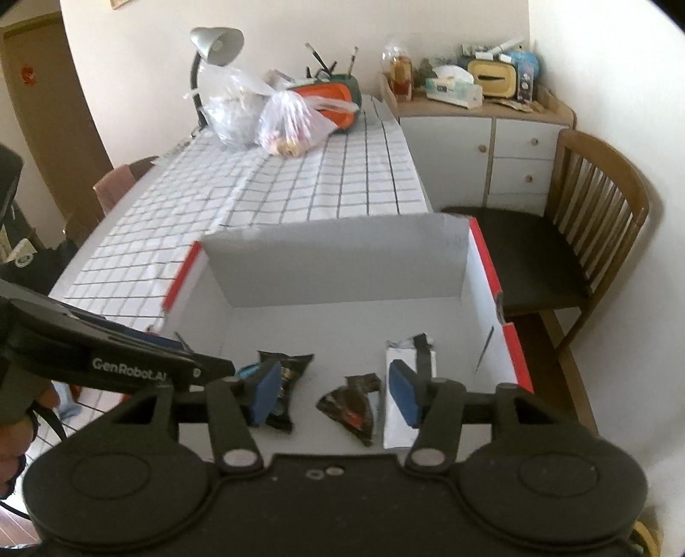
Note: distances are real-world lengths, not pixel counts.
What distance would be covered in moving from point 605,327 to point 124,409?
1.083 m

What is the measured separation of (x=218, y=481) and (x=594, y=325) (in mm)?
1105

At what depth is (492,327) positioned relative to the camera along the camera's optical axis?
218 mm

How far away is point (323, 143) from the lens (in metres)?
0.706

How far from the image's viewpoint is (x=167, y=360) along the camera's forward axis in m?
0.117

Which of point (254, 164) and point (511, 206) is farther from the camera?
point (511, 206)

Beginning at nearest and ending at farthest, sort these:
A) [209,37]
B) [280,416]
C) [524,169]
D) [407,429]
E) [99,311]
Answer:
[407,429], [280,416], [99,311], [209,37], [524,169]

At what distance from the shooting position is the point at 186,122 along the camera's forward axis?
1.063m

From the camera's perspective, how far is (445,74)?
0.766m

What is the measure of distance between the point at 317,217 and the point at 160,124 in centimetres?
108.0

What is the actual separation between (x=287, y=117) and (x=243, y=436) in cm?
70.6

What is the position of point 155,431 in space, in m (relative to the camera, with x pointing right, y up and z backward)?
(-0.041, -0.031, -0.058)

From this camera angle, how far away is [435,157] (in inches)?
33.81

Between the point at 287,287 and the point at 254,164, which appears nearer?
the point at 287,287

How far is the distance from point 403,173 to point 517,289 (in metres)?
0.439

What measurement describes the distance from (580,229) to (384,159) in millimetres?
665

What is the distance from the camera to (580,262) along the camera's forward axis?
0.755m

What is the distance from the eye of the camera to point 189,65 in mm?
890

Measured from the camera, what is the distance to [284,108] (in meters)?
0.617

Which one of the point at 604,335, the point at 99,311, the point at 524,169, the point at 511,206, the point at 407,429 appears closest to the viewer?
the point at 407,429

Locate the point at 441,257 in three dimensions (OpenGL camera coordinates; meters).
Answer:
(0.103, 0.034, -0.302)

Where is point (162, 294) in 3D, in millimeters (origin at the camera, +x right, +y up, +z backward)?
(-256, -4, -421)

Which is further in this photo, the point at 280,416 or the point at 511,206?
the point at 511,206
